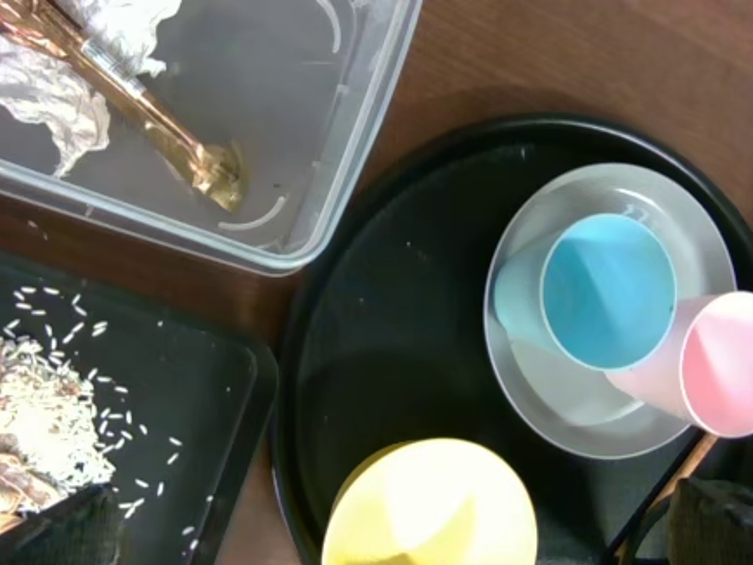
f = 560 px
1. To center the yellow bowl at pixel (430, 536) on the gripper's axis, what sideways and vertical motion is required, in meters? Use a full sentence.
The planar move that aligns the end effector with the yellow bowl at pixel (430, 536) is 0.019 m to the right and 0.200 m down.
2. Is the gold foil wrapper at pixel (49, 40) left or right of the robot hand? Use a full sentence.
In the photo, the gold foil wrapper at pixel (49, 40) is found to the left of the gripper.
3. Is the shallow black tray at pixel (388, 375) less than 0.1 m from where the fingers end?
No.
4. If we only count the gripper's forward direction, how far is the yellow bowl at pixel (430, 536) from the fingertips, in meters? Use a full sentence.
In the gripper's forward direction, the gap from the tips to the yellow bowl at pixel (430, 536) measures 0.177 m.
